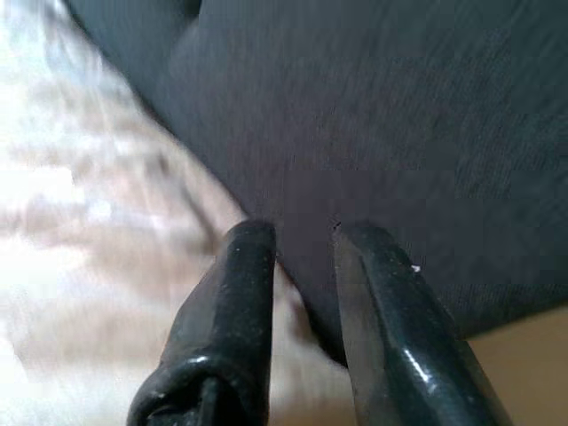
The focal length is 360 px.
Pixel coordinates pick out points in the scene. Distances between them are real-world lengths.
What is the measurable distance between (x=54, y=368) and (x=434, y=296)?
0.445 feet

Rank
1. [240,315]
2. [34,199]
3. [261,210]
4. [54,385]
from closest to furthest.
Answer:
[240,315]
[54,385]
[34,199]
[261,210]

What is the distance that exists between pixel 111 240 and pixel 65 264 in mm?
24

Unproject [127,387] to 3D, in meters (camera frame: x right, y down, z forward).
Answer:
(-0.060, 0.066, 0.133)

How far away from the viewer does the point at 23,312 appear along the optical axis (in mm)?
137

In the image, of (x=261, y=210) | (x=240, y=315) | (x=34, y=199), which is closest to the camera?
(x=240, y=315)

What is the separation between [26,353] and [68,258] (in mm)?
43

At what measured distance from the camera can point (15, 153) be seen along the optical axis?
19.5 cm

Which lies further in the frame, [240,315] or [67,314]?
[67,314]

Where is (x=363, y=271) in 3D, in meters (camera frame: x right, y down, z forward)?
(0.016, 0.012, 0.072)

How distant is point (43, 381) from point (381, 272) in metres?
0.129

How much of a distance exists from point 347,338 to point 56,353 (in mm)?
115

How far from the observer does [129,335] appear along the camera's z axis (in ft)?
0.479

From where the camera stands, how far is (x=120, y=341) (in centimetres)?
14.3

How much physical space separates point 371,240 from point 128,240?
0.142 meters

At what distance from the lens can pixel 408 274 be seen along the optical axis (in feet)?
0.223

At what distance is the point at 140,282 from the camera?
0.165m

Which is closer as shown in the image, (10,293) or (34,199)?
(10,293)

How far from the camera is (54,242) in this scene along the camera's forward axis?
163 mm

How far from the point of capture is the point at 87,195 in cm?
19.2

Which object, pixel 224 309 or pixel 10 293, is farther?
pixel 10 293

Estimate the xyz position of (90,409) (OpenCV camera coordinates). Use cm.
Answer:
(-7.0, 7.0, 12.6)

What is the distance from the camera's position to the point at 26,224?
0.164 metres
